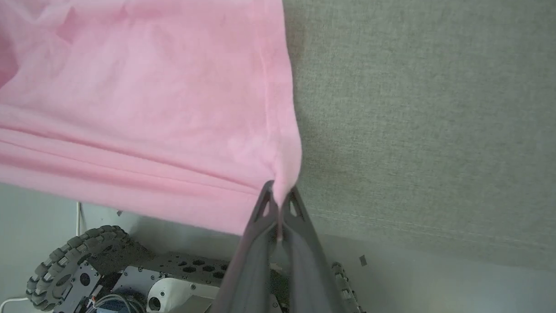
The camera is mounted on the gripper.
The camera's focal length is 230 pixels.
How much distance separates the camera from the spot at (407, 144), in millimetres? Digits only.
139
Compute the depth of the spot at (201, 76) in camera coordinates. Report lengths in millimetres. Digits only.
142
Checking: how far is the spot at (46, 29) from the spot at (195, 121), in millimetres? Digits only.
141
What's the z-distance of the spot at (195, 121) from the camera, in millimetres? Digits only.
142
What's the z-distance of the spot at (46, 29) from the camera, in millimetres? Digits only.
158
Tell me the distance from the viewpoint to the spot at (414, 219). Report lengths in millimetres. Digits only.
142
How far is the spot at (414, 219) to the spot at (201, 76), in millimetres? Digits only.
163
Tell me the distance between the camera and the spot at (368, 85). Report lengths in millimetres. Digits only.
140
